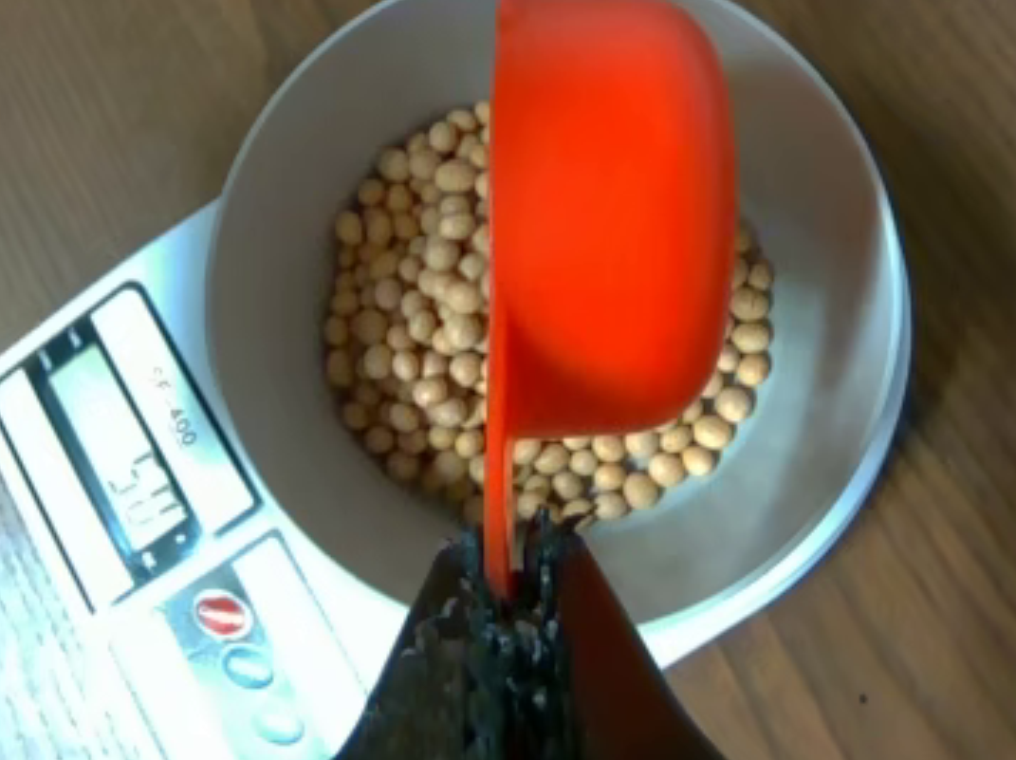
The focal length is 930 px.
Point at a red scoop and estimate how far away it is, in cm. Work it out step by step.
Pixel: (613, 146)
Endpoints: (491, 290), (727, 294)
Apparent size = √((727 - 491)² + (294 - 290)²) = 236 px
True size ≈ 2.7 cm
Distance from the camera = focal length × true size / apparent size = 930 × 2.7 / 236 = 10.6 cm
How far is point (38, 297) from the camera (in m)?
0.262
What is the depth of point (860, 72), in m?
0.240
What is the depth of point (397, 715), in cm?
6.7
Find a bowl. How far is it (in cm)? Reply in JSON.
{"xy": [738, 530], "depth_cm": 16.1}
